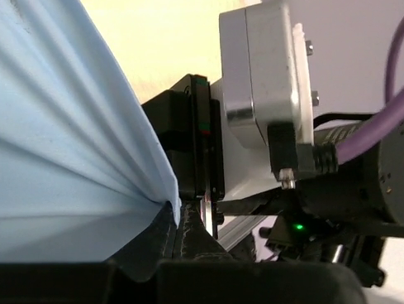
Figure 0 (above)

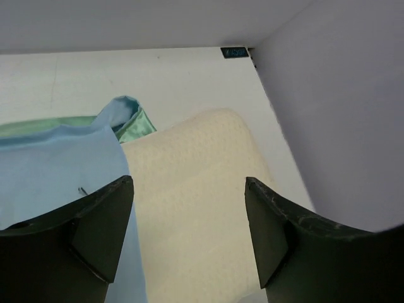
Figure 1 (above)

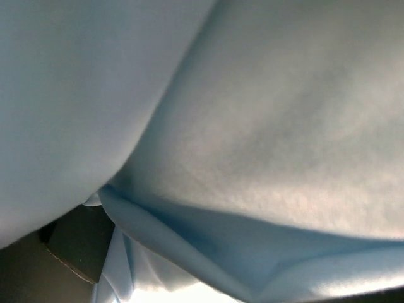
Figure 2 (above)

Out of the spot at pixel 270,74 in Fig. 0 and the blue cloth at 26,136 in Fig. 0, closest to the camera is the spot at pixel 270,74 in Fig. 0.
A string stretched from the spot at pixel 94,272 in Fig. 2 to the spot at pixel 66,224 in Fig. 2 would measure 3.5cm.
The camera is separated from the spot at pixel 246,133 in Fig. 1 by 51.8cm.
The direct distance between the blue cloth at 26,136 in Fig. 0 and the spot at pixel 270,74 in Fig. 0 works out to 9.4cm.
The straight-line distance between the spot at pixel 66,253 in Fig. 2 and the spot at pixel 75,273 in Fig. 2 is 1.2cm.
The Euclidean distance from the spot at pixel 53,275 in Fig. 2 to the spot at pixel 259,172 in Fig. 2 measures 8.0cm.
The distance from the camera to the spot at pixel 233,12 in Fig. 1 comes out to 51.5cm.
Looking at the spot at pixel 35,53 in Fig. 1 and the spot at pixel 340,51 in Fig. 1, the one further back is the spot at pixel 340,51 in Fig. 1.
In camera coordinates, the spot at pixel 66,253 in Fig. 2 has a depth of 8.9cm.
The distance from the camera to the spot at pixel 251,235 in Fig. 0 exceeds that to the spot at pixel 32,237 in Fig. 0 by 58.2cm.
